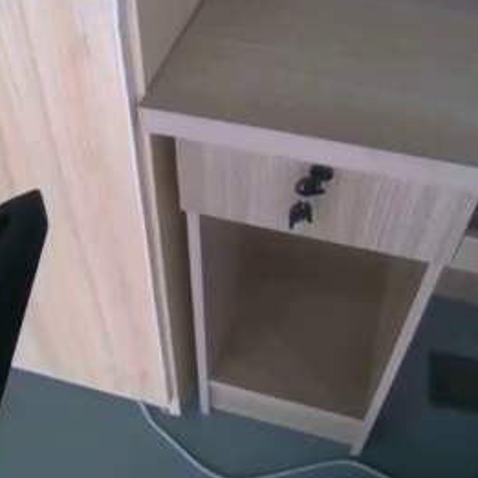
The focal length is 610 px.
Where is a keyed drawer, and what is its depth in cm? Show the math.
Position in the image: (376, 213)
Edges: (177, 173), (454, 228)
Size in pixels = sqrt((454 - 177)^2 + (228 - 173)^2) = 282 px
True size ≈ 27.7 cm
Distance = focal length * true size / size in pixels = 610 * 27.7 / 282 = 59.9 cm
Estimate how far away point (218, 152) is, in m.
0.58
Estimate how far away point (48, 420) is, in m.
1.09
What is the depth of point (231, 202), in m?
0.63
